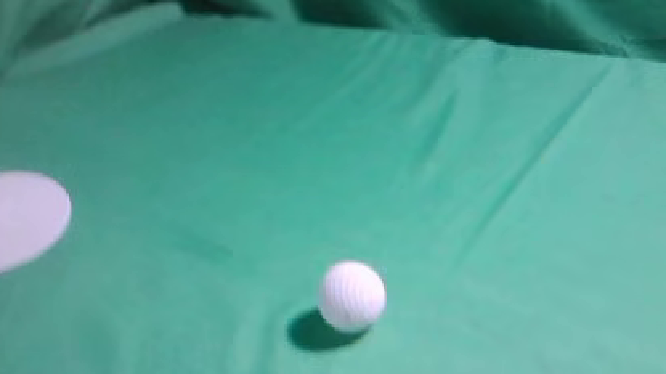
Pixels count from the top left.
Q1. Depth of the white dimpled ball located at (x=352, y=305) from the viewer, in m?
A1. 0.451

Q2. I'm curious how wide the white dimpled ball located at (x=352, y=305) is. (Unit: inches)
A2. 1.5

